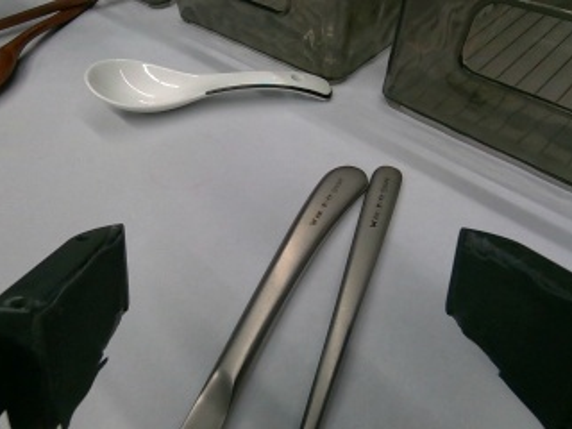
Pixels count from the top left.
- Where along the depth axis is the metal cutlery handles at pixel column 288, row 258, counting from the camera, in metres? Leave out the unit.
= 0.149
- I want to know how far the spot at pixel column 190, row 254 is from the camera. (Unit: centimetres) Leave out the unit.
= 15.6
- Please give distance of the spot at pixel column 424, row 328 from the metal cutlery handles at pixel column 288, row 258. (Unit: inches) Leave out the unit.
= 2.1
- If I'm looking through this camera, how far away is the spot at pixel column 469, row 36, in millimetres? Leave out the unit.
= 247
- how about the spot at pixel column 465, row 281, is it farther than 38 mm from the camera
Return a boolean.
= true
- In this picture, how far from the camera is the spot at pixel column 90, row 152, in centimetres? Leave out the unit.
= 19.7
